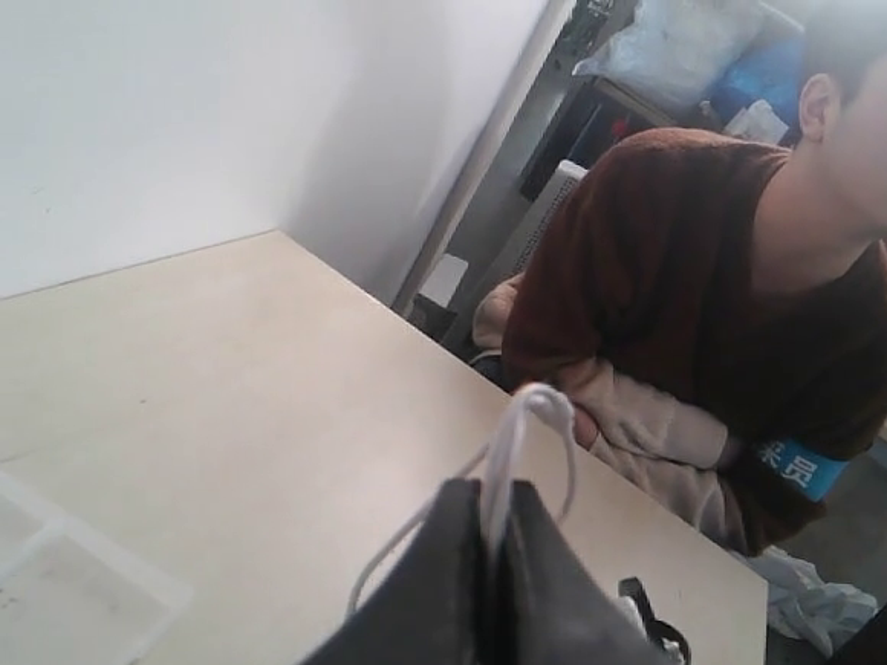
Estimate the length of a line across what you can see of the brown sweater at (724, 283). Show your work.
Physical size ≈ 28.6 cm
Edge pixels: (691, 403), (763, 147)
Apparent size = √((763 - 691)² + (403 - 147)²) = 266 px
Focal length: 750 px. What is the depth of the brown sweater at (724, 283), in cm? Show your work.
Depth = focal length × physical size / apparent size = 750 × 28.6 / 266 = 80.6 cm
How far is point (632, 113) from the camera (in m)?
2.713
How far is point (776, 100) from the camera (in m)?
3.069
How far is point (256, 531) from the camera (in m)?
0.539
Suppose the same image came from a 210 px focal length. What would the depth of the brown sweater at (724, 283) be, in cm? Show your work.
Depth = focal length × physical size / apparent size = 210 × 28.6 / 266 = 22.6 cm
